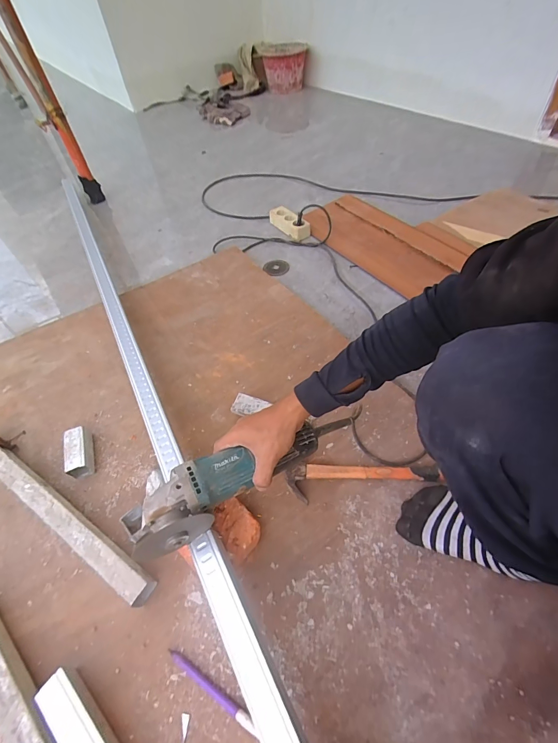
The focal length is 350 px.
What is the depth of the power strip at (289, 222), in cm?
112.1
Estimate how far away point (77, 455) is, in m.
0.62
